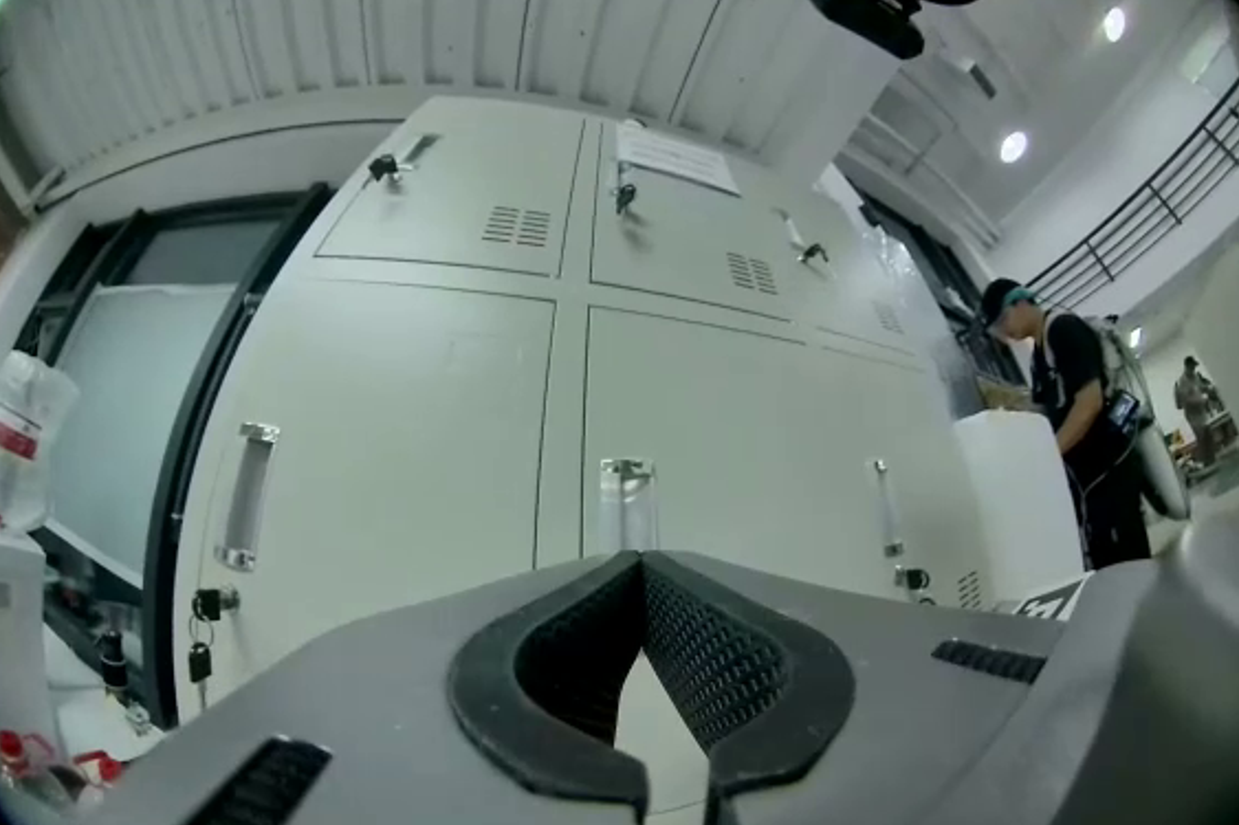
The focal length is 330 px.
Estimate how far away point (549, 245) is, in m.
0.330
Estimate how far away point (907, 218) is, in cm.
345.2
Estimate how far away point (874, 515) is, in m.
0.294
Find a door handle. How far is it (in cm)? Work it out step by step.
Pixel: (626, 482)
Edges: (599, 506), (654, 506)
Apparent span = 654 - 599 = 55 px
Physical span ~ 4.1 cm
Depth = focal length * physical span / apparent span = 330 * 4.1 / 55 = 24.6 cm
